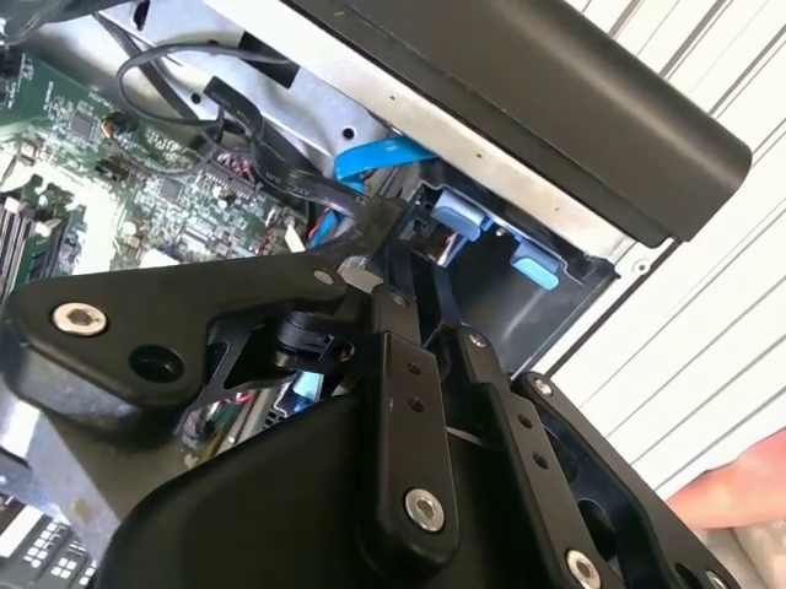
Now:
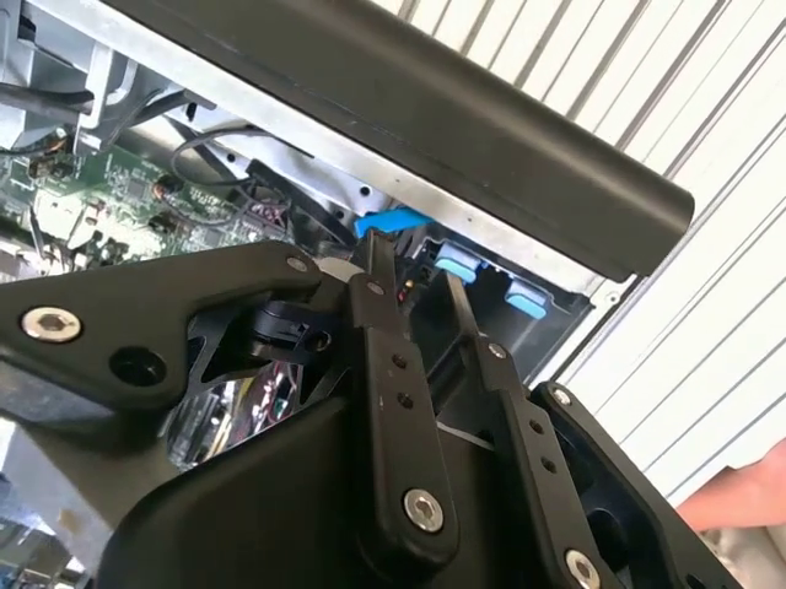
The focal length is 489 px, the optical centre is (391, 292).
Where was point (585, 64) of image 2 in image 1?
[603, 15]
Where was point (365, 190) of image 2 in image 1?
[349, 133]
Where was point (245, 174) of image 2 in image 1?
[210, 115]
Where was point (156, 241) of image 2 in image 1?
[104, 189]
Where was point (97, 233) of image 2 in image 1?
[36, 177]
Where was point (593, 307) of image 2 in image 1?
[617, 277]
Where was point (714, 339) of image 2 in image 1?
[710, 333]
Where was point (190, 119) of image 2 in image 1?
[140, 27]
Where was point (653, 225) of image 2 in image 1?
[702, 177]
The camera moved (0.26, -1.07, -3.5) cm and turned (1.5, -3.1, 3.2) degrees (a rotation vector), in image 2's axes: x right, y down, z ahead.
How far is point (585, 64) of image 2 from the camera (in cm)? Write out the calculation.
In image 1: (603, 15)
Lens distortion: small
Corrected for the turn = (603, 15) rotated by (-1.5, 3.1, -3.2) degrees = (616, 13)
Parallax in y = 13 - 64 = -51 px
Pixels from centre = 13 - 292 = -279 px
Depth = (focal length * move down - pixels from centre * move ahead) / parallax = (489 * (-1.07) - (-279) * (-3.5)) / (-51) = (-523.23 - 976.5) / (-51) = -1499.73 / (-51) = 29.4 cm
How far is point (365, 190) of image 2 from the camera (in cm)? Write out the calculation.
In image 1: (349, 133)
Lens distortion: small
Corrected for the turn = (349, 133) rotated by (-1.5, 3.1, -3.2) degrees = (367, 149)
Parallax in y = 149 - 190 = -41 px
Pixels from centre = 149 - 292 = -143 px
Depth = (focal length * move down - pixels from centre * move ahead) / parallax = (489 * (-1.07) - (-143) * (-3.5)) / (-41) = (-523.23 - 500.5) / (-41) = -1023.73 / (-41) = 25.0 cm
